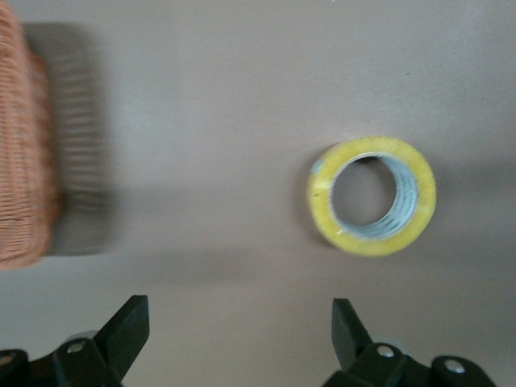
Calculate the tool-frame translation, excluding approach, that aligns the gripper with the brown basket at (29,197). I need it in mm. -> Left: 199 millimetres, then up: 52 millimetres
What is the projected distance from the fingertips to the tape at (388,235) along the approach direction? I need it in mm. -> 123 millimetres
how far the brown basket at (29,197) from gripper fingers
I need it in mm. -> 238 millimetres
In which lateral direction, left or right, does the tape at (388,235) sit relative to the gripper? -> Right
